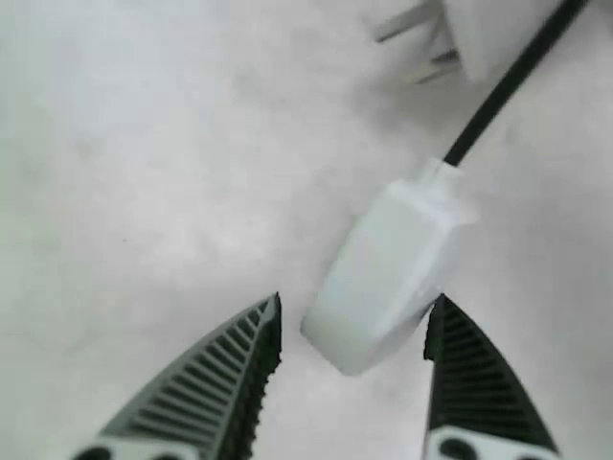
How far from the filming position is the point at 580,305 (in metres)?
0.120

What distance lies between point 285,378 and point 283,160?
68mm

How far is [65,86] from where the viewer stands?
0.337 feet

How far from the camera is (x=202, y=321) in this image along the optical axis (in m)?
0.128

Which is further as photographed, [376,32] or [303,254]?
[303,254]

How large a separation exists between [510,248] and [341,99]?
0.059 meters

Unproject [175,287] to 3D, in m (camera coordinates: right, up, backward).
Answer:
(-0.034, -0.018, -0.124)

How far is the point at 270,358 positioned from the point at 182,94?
2.72 inches

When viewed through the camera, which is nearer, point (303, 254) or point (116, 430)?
point (116, 430)

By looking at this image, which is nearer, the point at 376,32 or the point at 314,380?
the point at 376,32

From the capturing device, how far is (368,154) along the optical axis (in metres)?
0.107

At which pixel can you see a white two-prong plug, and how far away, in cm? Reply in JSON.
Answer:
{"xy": [392, 259], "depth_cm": 9.3}

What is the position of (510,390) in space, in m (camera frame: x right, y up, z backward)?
(0.041, -0.032, -0.084)

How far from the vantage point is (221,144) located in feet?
0.351

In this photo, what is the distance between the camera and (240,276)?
0.399 feet

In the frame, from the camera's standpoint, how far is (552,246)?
0.114 metres

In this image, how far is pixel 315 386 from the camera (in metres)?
0.135

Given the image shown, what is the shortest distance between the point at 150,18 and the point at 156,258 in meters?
0.060
